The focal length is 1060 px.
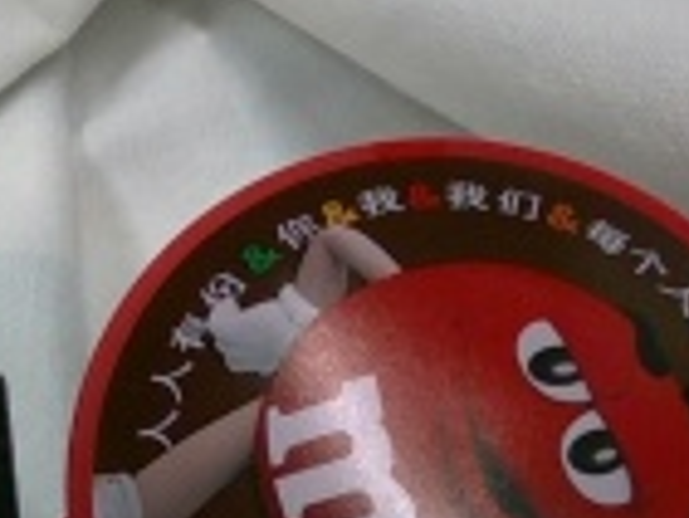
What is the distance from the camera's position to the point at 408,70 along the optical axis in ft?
0.51

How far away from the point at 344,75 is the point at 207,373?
10.8cm

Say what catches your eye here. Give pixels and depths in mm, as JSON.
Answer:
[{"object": "red candy tub", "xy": [461, 515], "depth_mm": 79}]

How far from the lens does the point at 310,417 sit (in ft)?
0.28

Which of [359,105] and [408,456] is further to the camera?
[359,105]

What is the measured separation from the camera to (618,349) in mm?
88

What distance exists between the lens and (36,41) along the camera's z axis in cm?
17.9

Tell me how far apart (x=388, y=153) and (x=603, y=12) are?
0.167 feet

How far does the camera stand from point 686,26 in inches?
5.20

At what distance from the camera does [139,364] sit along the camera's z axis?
88 mm

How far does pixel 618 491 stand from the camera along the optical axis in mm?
81

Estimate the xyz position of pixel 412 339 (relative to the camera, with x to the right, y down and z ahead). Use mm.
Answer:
(6, 7, 88)

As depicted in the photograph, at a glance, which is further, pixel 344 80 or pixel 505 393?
pixel 344 80

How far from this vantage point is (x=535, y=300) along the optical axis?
0.09m

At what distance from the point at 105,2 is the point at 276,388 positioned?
129 mm

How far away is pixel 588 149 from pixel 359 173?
4.9 cm

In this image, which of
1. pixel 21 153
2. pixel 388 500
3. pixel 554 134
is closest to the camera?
pixel 388 500

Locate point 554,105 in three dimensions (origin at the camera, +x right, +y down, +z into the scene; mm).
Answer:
(27, -19, 139)
